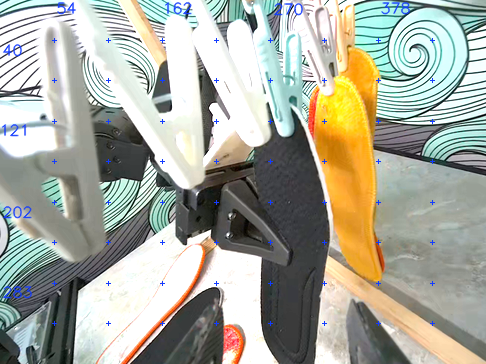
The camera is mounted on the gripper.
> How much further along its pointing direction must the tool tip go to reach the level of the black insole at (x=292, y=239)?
roughly 9.4cm
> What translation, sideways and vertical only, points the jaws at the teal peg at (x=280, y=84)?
left by 0.1cm, up by 7.3cm
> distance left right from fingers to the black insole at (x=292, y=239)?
right by 0.8cm
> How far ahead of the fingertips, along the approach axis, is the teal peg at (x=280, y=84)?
roughly 9.5cm
